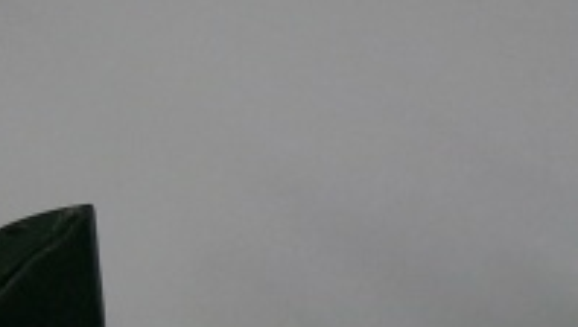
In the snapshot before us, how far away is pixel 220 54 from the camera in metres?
0.296

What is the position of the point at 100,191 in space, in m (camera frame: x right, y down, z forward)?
(-0.071, 0.011, 0.248)

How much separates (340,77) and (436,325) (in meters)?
0.122

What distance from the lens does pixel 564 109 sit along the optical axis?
0.767ft

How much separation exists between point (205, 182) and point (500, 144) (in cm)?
11.0

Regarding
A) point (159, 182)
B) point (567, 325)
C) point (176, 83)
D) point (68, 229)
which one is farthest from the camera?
point (176, 83)

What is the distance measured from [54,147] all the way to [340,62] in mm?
125

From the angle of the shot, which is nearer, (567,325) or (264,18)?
(567,325)

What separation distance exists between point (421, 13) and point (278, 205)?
0.124 meters

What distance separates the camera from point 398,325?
0.187 m

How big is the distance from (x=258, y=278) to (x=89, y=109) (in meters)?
0.124

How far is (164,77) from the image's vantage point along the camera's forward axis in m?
0.291

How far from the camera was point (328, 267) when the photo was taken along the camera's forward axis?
20.5 centimetres

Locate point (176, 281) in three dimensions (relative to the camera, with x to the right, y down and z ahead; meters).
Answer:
(-0.037, 0.039, 0.213)

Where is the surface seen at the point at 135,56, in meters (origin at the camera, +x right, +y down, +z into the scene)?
(-0.071, -0.050, 0.306)

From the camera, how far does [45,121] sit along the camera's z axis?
0.284 meters

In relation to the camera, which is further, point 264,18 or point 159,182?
point 264,18

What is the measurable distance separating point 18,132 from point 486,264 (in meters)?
0.202

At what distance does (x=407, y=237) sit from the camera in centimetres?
20.7

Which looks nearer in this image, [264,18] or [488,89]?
[488,89]

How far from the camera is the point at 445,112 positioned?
24.5 cm

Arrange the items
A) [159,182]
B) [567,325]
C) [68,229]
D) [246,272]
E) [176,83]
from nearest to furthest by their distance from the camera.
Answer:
[68,229] < [567,325] < [246,272] < [159,182] < [176,83]

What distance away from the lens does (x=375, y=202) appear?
0.722 feet
